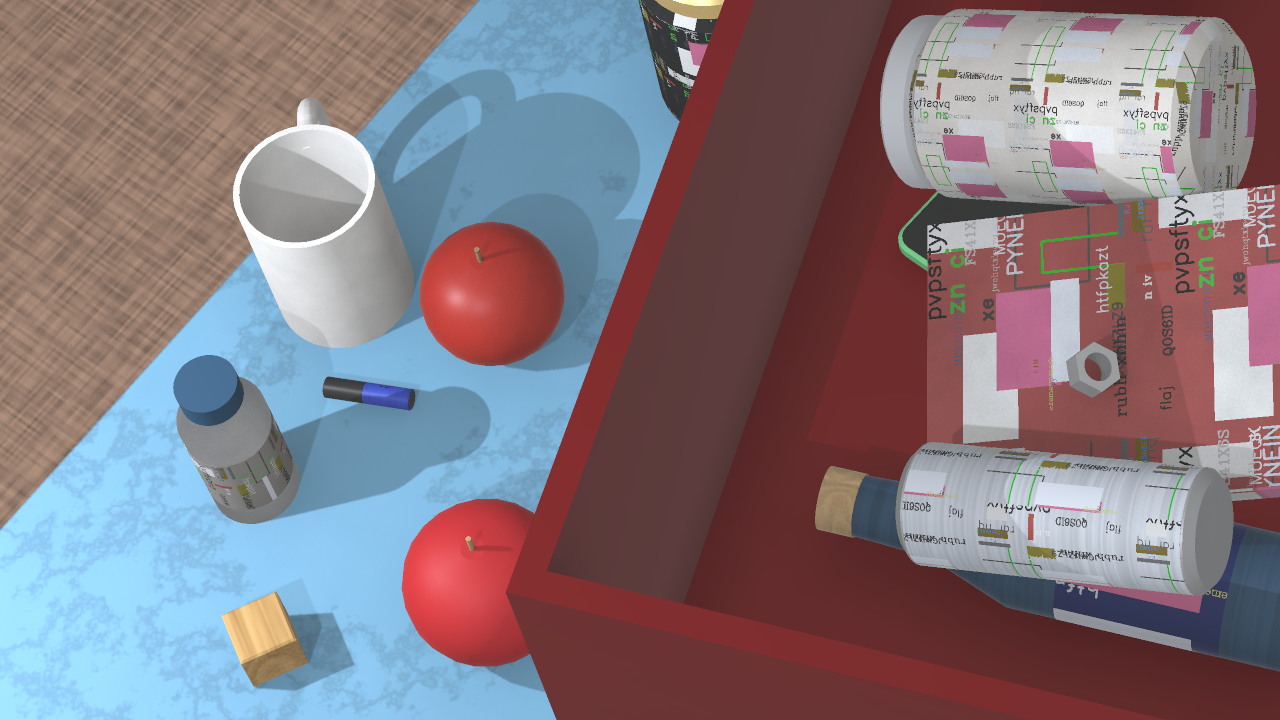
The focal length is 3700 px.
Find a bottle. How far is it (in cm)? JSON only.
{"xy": [234, 441], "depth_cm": 170.2}
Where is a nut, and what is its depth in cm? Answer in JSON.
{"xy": [1103, 362], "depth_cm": 158.5}
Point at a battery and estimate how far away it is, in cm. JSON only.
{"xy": [368, 393], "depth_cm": 178.2}
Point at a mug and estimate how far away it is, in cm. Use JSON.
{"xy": [312, 203], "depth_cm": 181.0}
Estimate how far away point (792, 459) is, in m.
1.74
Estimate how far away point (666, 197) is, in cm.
156.3
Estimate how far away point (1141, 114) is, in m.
1.59
